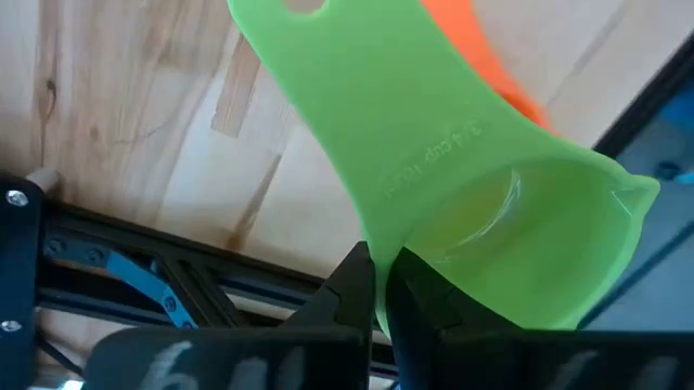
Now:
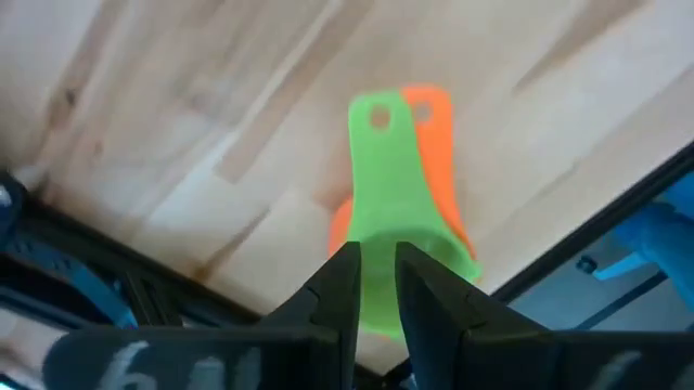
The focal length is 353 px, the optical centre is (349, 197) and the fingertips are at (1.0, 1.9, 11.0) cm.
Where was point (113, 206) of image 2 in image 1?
[128, 191]
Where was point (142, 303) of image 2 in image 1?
[182, 283]
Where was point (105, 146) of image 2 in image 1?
[100, 129]
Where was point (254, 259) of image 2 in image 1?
[280, 218]
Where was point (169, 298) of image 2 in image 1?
[208, 272]
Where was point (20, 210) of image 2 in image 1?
[40, 210]
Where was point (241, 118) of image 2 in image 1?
[219, 63]
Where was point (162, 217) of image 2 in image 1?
[177, 191]
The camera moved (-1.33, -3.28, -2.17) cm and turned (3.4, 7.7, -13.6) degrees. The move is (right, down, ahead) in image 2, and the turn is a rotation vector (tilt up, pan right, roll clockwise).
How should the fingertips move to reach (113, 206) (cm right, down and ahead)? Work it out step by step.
Match in image 1: (128, 191)
Lens distortion: small
Corrected for the turn = (128, 191) rotated by (-3.4, -7.7, 13.6) degrees = (63, 149)
Disparity in y = 149 - 206 = -57 px
Pixels from centre = 149 - 197 = -48 px
Depth = (focal length * move down - pixels from centre * move ahead) / disparity = (353 * (-3.28) - (-48) * (-2.17)) / (-57) = (-1157.84 - 104.16) / (-57) = -1262 / (-57) = 22.1 cm
Right of the camera ≈ -15.0 cm
Down from the camera ≈ 0.5 cm
Offset = (right, down, depth) - fingertips = (-15.0, 0.5, 22.1) - (1.0, 1.9, 11.0) = (-16.0, -1.4, 11.1) cm
Would the fingertips close on that exact spot? no
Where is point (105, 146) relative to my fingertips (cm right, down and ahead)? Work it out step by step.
Match in image 1: (100, 129)
Lens distortion: small
Corrected for the turn = (100, 129) rotated by (-3.4, -7.7, 13.6) degrees = (50, 77)
Disparity in y = 77 - 146 = -69 px
Pixels from centre = 77 - 197 = -120 px
Depth = (focal length * move down - pixels from centre * move ahead) / disparity = (353 * (-3.28) - (-120) * (-2.17)) / (-69) = (-1157.84 - 260.4) / (-69) = -1418.24 / (-69) = 20.6 cm
Right of the camera ≈ -14.4 cm
Down from the camera ≈ -3.0 cm
Offset = (right, down, depth) - fingertips = (-14.4, -3.0, 20.6) - (1.0, 1.9, 11.0) = (-15.4, -4.9, 9.6) cm
Would the fingertips close on that exact spot? no
